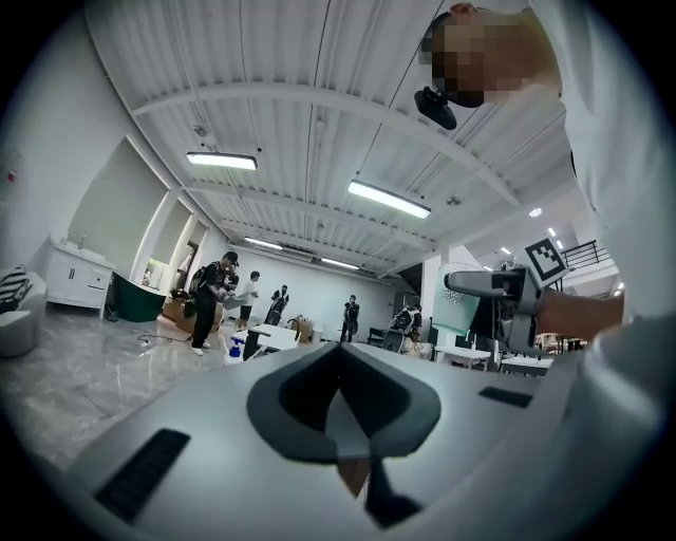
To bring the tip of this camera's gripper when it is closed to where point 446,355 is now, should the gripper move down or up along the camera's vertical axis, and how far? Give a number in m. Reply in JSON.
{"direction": "down", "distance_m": 1.418}

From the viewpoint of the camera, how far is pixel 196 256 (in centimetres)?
360.4

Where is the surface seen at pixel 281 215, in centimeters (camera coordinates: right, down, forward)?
(-126.2, -118.6, 339.4)

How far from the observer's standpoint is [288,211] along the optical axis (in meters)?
3.243

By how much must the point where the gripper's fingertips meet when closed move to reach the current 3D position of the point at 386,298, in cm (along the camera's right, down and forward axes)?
(155.9, 95.0, 483.8)

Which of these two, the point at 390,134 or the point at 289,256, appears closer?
the point at 390,134

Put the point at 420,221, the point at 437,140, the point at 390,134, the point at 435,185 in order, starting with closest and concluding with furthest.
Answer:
the point at 437,140, the point at 390,134, the point at 435,185, the point at 420,221

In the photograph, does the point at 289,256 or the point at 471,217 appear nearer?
the point at 471,217

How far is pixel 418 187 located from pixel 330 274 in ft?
11.637

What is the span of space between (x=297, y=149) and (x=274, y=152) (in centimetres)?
35.6

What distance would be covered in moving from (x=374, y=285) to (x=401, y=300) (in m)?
0.977

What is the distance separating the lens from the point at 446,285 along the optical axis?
0.201 m

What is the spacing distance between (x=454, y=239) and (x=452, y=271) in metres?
3.159

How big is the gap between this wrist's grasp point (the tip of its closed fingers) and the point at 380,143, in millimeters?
2069

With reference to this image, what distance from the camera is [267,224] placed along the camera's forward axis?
3.963 metres

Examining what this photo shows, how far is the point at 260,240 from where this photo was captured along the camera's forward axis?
173.63 inches

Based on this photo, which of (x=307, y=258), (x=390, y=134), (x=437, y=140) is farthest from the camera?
(x=307, y=258)

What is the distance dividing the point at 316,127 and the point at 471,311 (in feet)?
6.776

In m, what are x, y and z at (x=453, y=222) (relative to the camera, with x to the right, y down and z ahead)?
(2.099, -0.814, 2.448)

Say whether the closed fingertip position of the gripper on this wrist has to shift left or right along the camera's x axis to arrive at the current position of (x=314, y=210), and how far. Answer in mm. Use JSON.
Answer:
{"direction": "left", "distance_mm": 434}

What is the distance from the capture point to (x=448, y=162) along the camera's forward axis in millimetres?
1465

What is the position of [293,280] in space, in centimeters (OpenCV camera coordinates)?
(-138.2, 41.1, 485.6)

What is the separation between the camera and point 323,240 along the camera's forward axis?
169.98 inches

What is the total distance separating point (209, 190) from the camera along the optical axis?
2.472 metres

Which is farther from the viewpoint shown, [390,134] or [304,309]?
[304,309]

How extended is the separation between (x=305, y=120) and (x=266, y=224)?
120.82 inches

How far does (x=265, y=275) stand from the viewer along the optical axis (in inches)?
188.35
